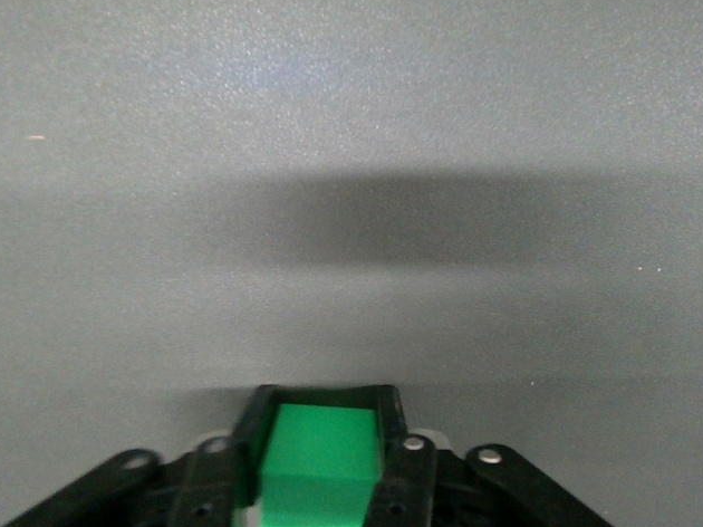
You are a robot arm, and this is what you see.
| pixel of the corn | not in view |
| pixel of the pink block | not found |
| green cube position in the image | (x=320, y=463) |
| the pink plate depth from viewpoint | not found |
